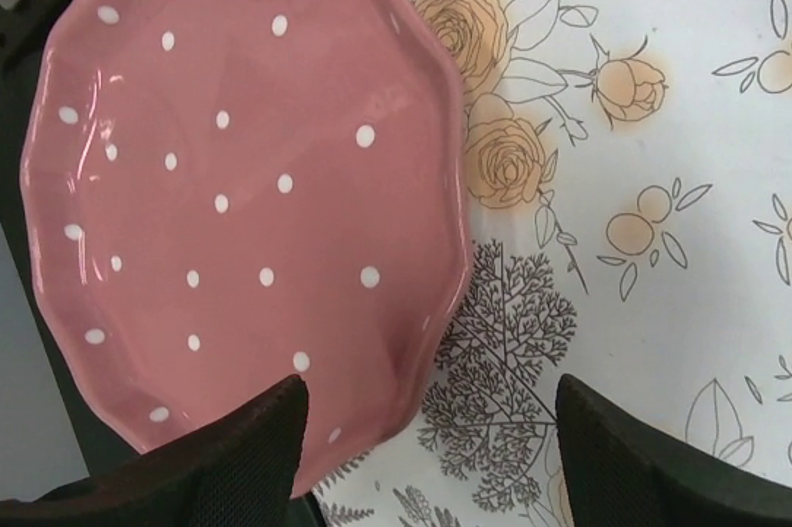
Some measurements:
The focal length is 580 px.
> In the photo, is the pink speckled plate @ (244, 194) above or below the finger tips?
above
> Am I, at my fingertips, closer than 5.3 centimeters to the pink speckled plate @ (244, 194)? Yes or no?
no
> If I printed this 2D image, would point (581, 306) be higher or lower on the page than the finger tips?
higher
